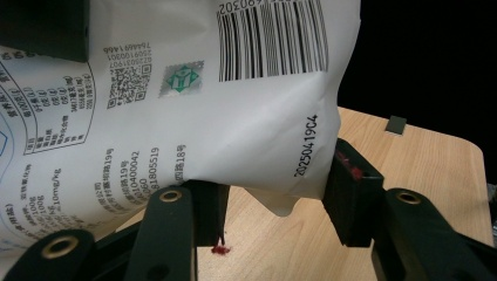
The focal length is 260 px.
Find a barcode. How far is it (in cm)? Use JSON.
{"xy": [273, 42], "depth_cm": 6.7}
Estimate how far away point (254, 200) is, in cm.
23.9
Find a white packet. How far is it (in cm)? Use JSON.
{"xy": [212, 131], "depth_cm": 6.7}
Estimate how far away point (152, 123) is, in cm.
7.1
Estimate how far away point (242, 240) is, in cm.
20.5
